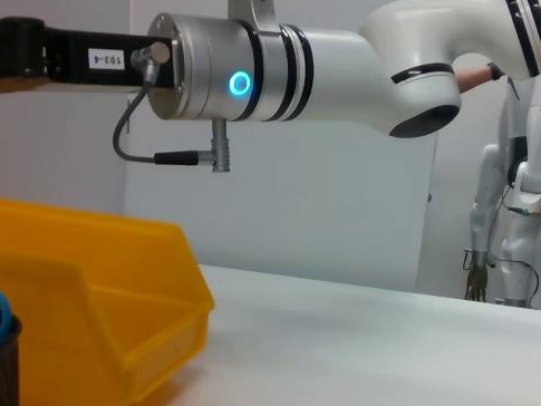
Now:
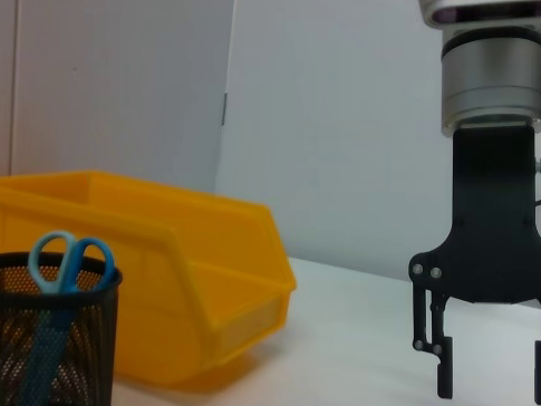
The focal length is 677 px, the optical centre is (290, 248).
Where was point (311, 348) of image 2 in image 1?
[234, 365]
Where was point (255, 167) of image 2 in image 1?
[166, 175]
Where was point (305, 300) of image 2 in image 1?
[225, 312]
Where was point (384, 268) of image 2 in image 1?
[304, 268]
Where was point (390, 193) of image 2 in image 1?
[305, 194]
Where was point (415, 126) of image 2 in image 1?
[324, 126]
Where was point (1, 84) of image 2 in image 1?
out of view
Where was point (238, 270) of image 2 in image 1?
[152, 293]
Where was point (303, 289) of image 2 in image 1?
[224, 299]
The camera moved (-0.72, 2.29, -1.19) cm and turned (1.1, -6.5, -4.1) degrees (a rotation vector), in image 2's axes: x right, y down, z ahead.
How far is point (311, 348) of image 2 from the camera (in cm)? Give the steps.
Same point in image 1: (234, 365)
Lens distortion: small
Without the rotation = (234, 365) rotated by (-1.1, 6.5, 4.1) degrees = (302, 376)
Shift in y = 376 − 348 = 28 px
Pixels from centre = 376 − 248 = 128 px
Depth = (focal length × move down − pixels from centre × move ahead) ÷ shift = (677 × 2.29 − 128 × (-1.19)) ÷ 28 = (1550.33 − (-152.32)) ÷ 28 = 1702.65 ÷ 28 = 60.8 cm
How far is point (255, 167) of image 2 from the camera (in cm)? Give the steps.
Same point in image 1: (166, 175)
Lens distortion: small
Without the rotation = (166, 175) rotated by (-1.1, 6.5, 4.1) degrees = (249, 183)
Shift in y = 183 − 167 = 16 px
Pixels from centre = 183 − 248 = -65 px
Depth = (focal length × move down − pixels from centre × move ahead) ÷ shift = (677 × 2.29 − (-65) × (-1.19)) ÷ 16 = (1550.33 − 77.35) ÷ 16 = 1472.98 ÷ 16 = 92.1 cm
